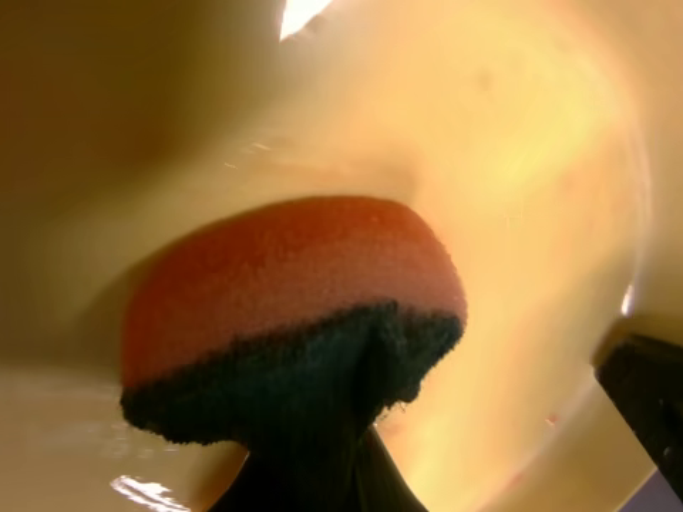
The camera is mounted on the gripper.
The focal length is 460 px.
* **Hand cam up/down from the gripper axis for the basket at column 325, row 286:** no basket in view
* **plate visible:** yes
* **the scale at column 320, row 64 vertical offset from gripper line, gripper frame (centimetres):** not in this picture
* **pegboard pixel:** no pegboard visible
